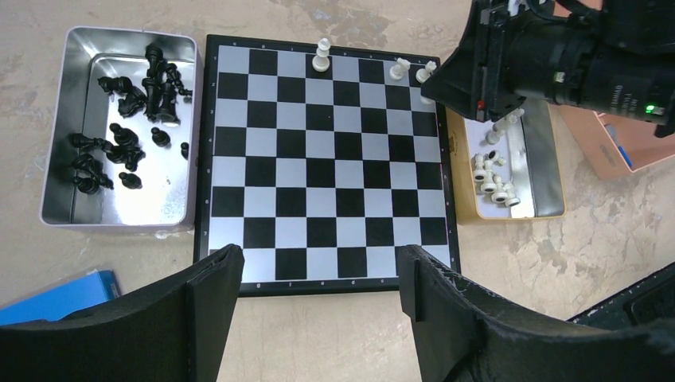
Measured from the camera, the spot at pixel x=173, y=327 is 8.5 centimetres away.
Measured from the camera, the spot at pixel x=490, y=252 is 40.9 centimetres away.
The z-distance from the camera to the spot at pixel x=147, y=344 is 7.4 centimetres.
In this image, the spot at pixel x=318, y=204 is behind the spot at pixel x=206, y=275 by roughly 25.6 centimetres.
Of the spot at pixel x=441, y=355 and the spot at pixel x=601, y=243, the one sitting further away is the spot at pixel x=601, y=243.
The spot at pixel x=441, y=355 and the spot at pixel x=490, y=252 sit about 34.8 centimetres from each other.
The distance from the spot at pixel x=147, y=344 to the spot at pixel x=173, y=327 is 1.2 centimetres.
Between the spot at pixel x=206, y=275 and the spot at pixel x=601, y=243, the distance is 51.2 centimetres.
